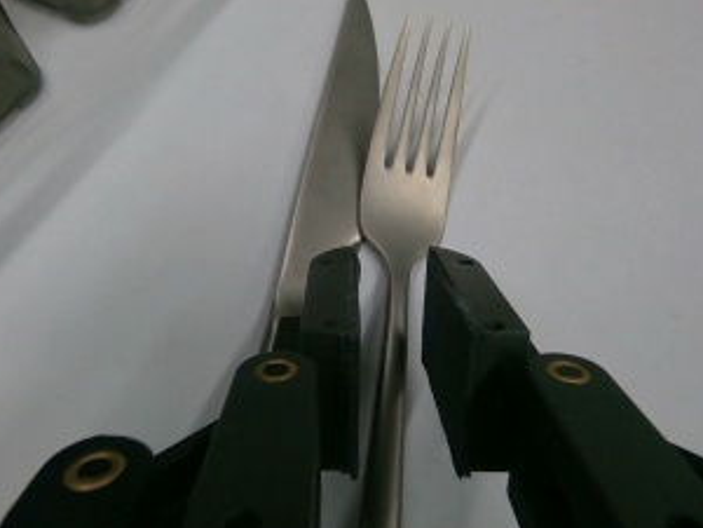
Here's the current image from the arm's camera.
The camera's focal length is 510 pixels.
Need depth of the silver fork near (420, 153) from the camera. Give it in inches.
Roughly 5.7 in from the viewpoint.
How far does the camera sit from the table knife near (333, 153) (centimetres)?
That's 14.4 cm.
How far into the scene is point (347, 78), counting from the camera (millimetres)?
157 mm, roughly.
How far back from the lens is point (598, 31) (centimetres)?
It's roughly 17.6 cm from the lens.
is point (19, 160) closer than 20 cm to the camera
yes
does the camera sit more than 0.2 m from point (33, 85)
no
